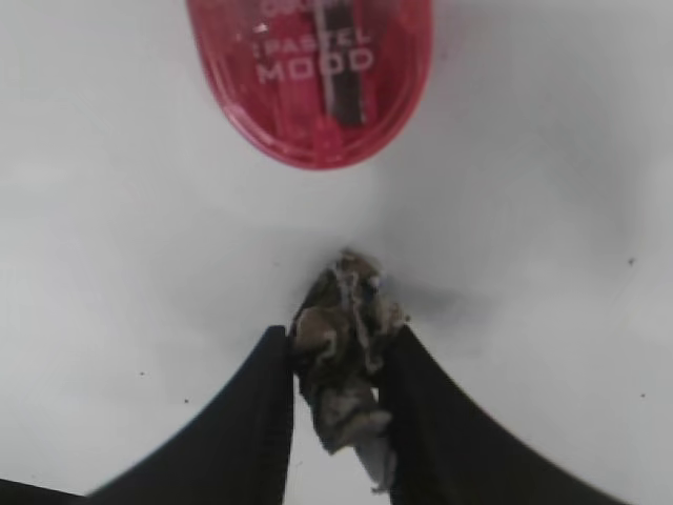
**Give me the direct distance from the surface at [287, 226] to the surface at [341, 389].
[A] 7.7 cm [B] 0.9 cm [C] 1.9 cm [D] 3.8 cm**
D

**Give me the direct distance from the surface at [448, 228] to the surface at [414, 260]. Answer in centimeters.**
1.1 cm

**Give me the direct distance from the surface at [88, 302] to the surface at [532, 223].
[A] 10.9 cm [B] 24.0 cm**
A

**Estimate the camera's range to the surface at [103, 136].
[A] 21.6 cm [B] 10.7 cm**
B

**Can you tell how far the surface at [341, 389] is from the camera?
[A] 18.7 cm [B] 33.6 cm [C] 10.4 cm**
C

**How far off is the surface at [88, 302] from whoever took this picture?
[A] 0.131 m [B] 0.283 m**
A

